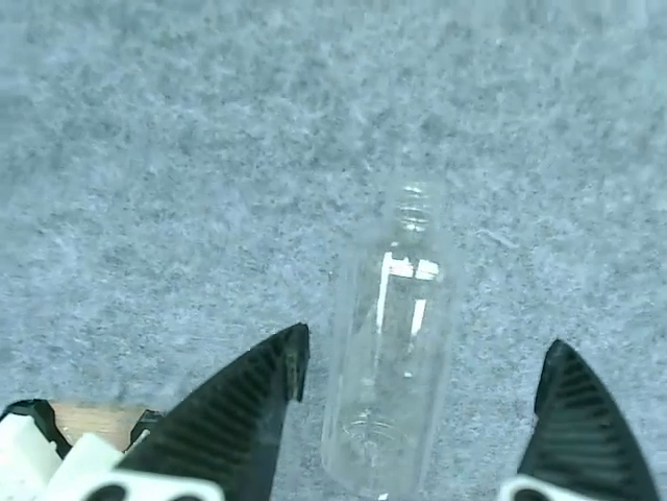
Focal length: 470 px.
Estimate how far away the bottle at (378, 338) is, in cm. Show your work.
Physical span ~ 4.7 cm
Edges: (334, 335), (453, 345)
Span in pixels = sqrt((453 - 334)**2 + (345 - 335)**2) = 119 px
Distance from the camera = focal length * physical span / span in pixels = 470 * 4.7 / 119 = 18.6 cm
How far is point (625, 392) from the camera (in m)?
0.20
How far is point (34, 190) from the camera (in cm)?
16.1
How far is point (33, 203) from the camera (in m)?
0.16
